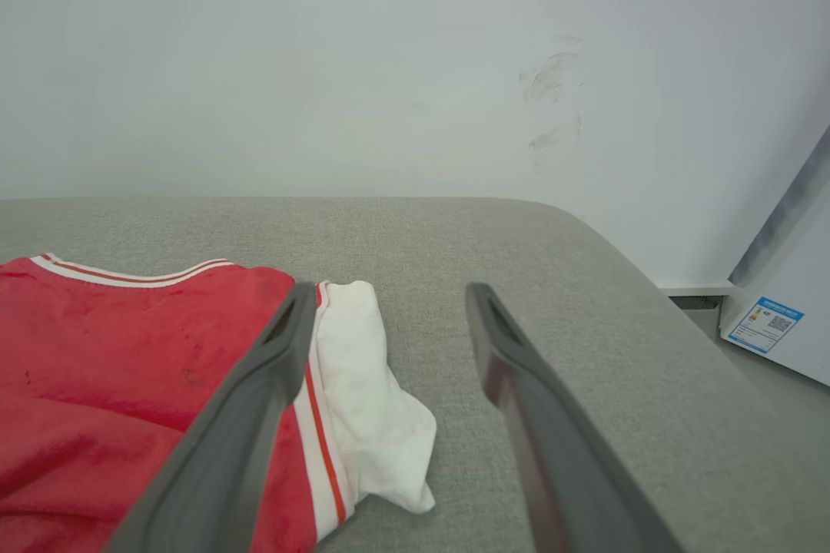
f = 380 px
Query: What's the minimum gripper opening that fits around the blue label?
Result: Roughly 4.4 inches
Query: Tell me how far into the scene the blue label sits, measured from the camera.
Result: Roughly 27.9 inches
